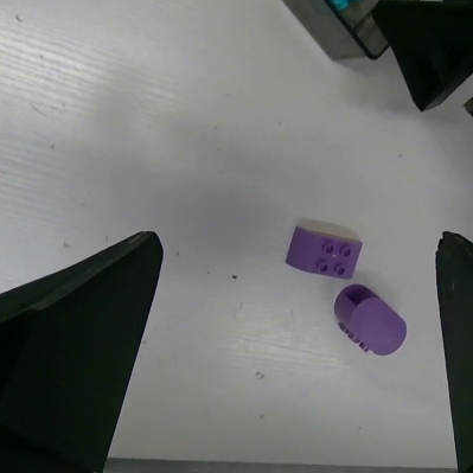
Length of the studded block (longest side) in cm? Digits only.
5.6
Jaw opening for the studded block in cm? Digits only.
3.2
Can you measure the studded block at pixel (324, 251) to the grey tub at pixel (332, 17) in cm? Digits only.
17.6
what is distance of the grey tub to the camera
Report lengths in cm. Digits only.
30.5
